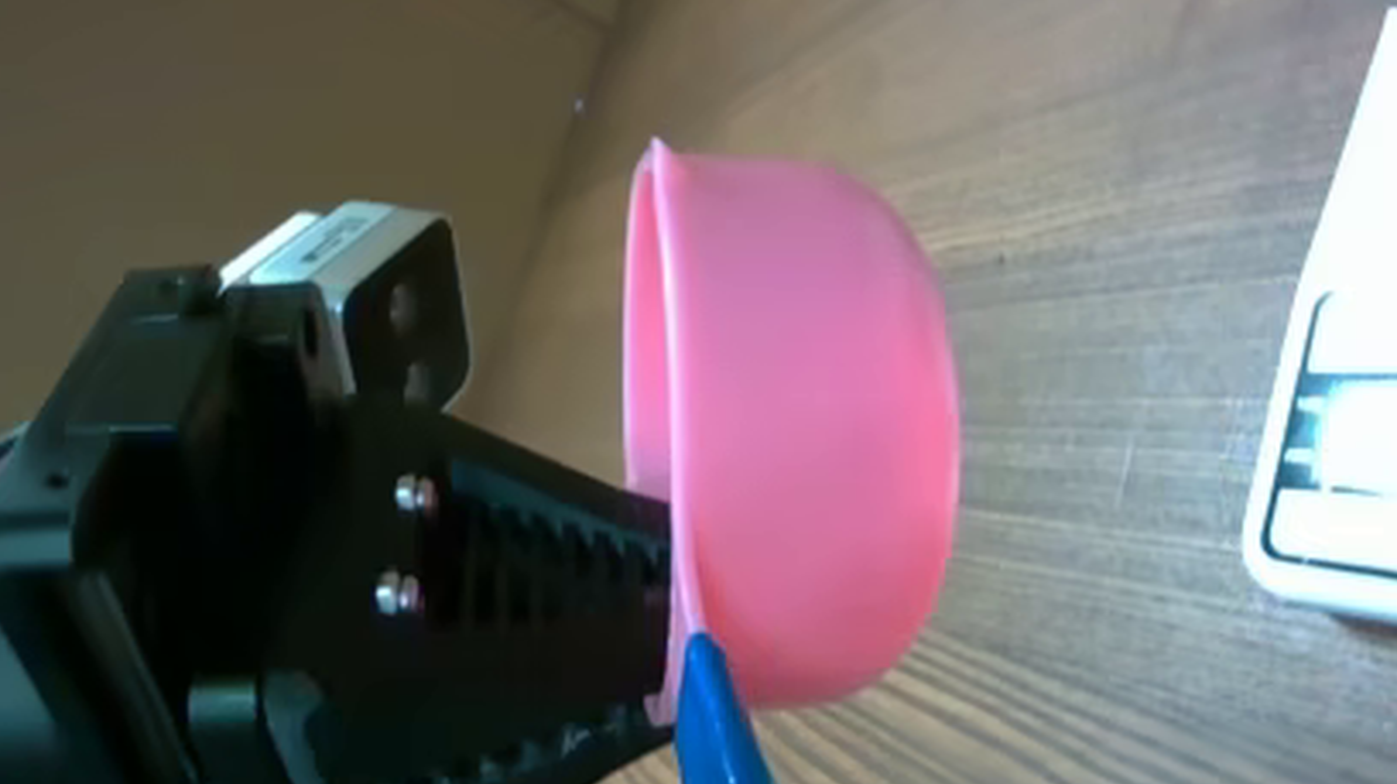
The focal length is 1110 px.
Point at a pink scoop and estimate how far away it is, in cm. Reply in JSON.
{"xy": [785, 337], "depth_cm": 11.5}
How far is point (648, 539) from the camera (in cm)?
16.4
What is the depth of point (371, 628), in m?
0.141
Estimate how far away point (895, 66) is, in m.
0.451
